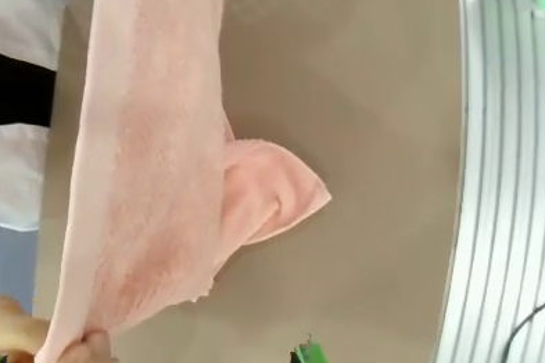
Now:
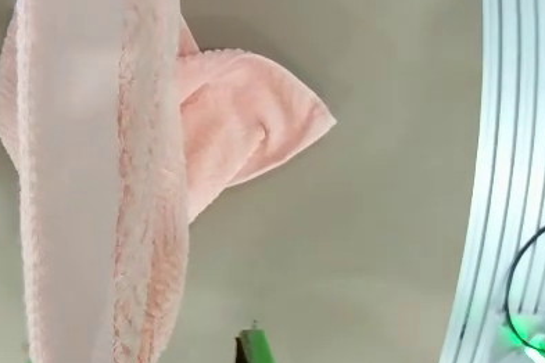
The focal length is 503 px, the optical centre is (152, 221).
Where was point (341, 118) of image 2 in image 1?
[337, 195]
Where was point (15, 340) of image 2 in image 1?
hidden
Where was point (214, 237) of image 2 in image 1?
[235, 284]
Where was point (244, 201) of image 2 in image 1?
[261, 257]
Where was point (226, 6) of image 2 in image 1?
[259, 106]
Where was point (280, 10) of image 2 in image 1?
[298, 110]
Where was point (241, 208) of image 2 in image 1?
[258, 262]
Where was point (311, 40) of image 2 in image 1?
[320, 134]
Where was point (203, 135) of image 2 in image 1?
[230, 201]
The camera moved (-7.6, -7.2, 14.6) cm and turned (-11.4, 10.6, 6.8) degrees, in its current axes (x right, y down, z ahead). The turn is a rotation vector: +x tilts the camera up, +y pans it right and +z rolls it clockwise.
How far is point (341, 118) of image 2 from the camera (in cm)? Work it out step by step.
In image 1: (337, 195)
Lens distortion: too large to triangulate
Depth ≈ 46.2 cm
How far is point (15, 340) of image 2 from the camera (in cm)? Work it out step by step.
In image 1: hidden, so can't triangulate
Depth ≈ 60.9 cm
